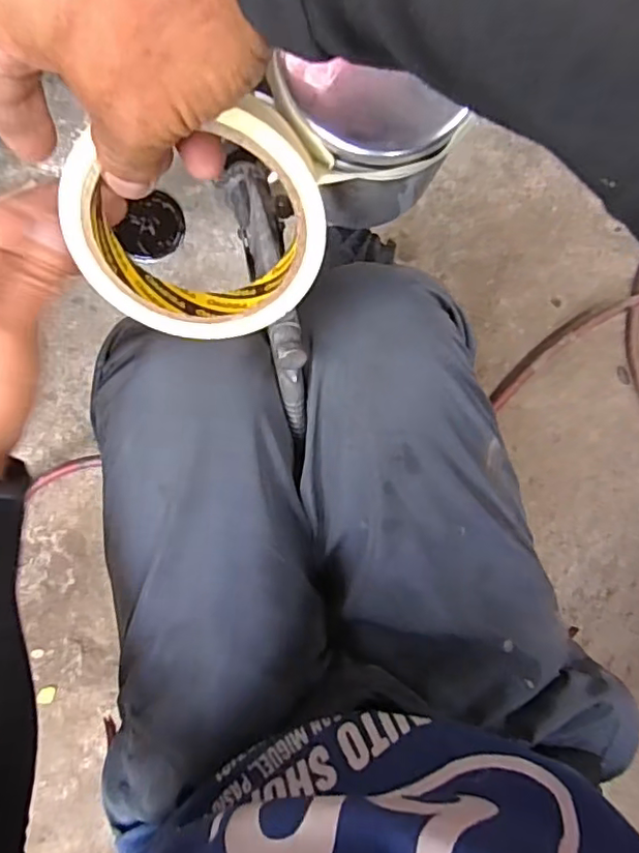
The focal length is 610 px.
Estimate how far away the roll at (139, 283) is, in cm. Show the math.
Edge pixels: (59, 217), (325, 217)
True span ≈ 10.3 cm
Span in pixels = 325 − 59 = 266 px
Depth = focal length × true span / span in pixels = 610 × 10.3 / 266 = 23.6 cm
